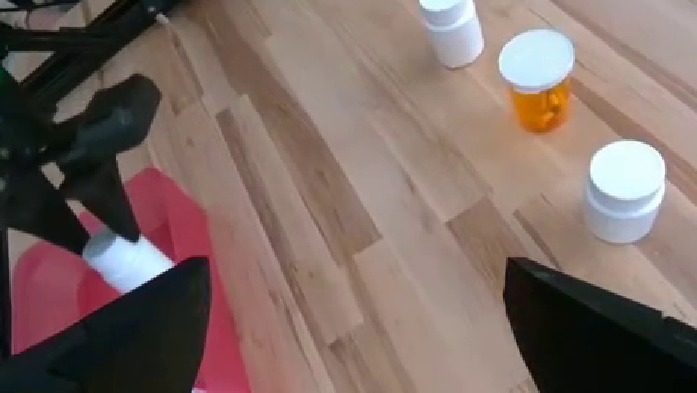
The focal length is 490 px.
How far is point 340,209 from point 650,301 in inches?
8.81

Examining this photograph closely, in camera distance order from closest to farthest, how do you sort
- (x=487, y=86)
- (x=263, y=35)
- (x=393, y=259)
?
(x=393, y=259)
(x=487, y=86)
(x=263, y=35)

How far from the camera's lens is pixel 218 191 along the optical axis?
1.564ft

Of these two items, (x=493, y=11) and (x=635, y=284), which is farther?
(x=493, y=11)

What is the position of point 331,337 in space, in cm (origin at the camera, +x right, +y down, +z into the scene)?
(-1.3, 10.7, 37.4)

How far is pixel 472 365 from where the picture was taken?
0.329 metres

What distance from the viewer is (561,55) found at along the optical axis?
31.8cm

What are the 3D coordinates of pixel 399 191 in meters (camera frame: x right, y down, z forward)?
(0.041, -0.004, 0.400)

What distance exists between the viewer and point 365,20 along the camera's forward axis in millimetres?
489

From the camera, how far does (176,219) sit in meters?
0.404

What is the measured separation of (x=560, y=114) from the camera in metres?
0.356

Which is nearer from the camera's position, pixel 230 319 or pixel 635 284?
pixel 635 284

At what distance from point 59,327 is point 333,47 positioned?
0.386 metres

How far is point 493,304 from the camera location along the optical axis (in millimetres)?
338

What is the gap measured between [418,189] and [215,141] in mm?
231

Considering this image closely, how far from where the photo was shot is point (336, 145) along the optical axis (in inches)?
17.41

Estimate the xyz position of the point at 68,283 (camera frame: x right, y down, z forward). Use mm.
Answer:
(-292, 91, 493)

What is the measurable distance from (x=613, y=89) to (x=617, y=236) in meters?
0.116

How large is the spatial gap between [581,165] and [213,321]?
29.5 cm

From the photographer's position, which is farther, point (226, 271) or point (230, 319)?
point (226, 271)

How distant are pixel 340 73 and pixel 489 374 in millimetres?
295

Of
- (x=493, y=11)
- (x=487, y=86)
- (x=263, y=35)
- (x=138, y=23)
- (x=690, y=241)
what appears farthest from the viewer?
(x=138, y=23)

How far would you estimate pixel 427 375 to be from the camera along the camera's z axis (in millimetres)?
337
